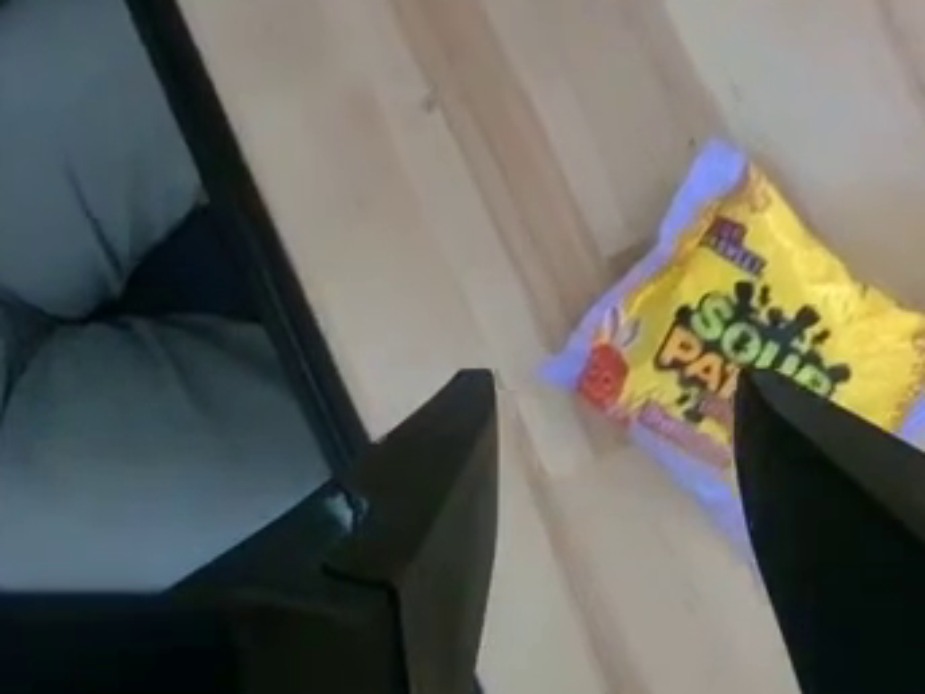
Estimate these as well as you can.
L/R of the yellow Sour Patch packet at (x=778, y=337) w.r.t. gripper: Right
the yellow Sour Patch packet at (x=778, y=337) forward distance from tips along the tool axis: 8 centimetres
